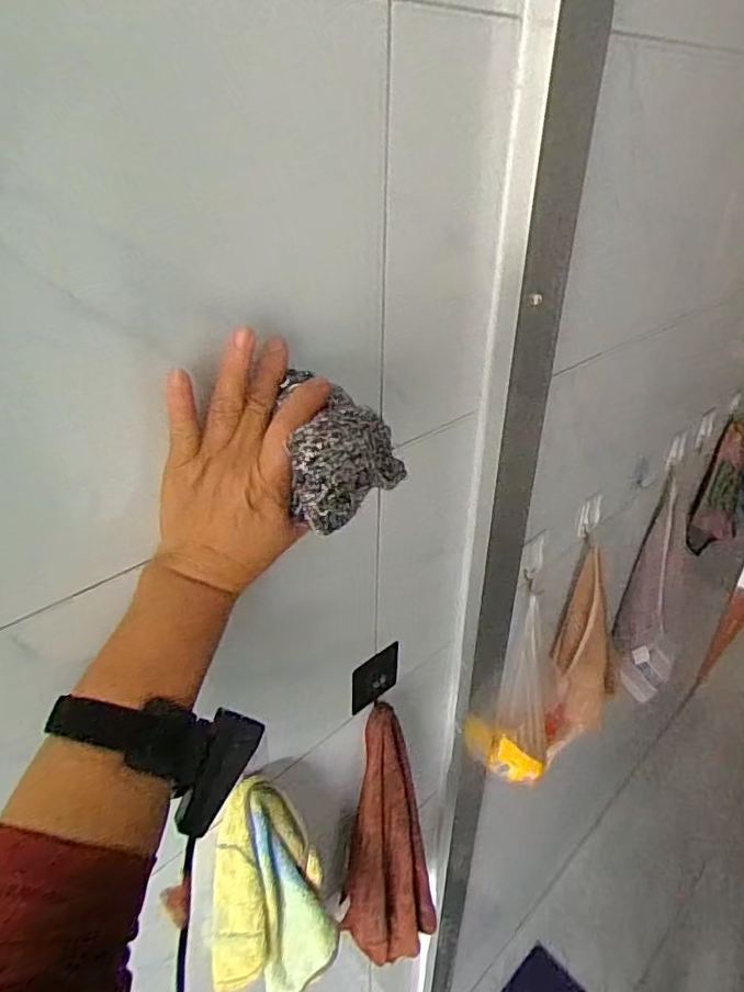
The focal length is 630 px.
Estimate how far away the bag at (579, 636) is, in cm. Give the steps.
Edges: (591, 537), (578, 738)
Real size ≈ 31.8 cm
Size in pixels = √((591 − 578)² + (738 − 537)²) = 201 px
Depth = focal length × real size / size in pixels = 630 × 31.8 / 201 = 99.7 cm
